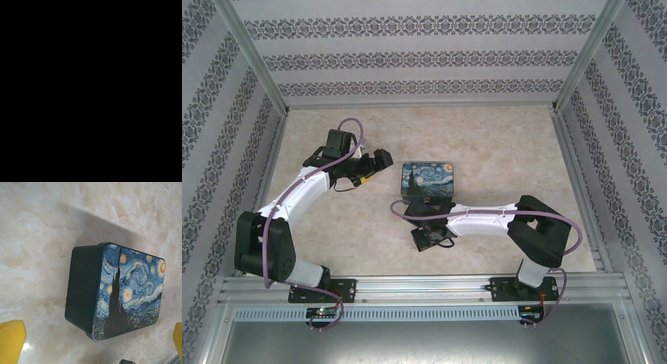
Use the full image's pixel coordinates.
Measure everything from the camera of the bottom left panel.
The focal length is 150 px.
Quick one: lateral offset from the jaws to the box located at <131, 292>? Reply in plain English.
About 4.9 centimeters to the right.
